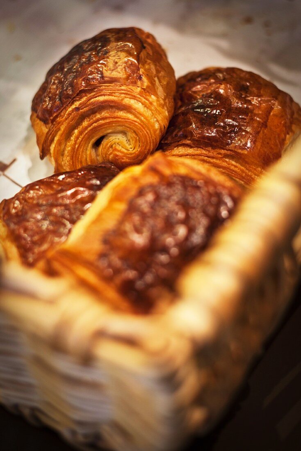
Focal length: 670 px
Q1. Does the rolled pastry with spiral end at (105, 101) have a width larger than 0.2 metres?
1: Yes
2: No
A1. 2

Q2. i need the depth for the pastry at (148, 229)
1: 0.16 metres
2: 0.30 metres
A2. 2

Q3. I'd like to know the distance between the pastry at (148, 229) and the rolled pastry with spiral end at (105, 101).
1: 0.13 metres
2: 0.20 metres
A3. 1

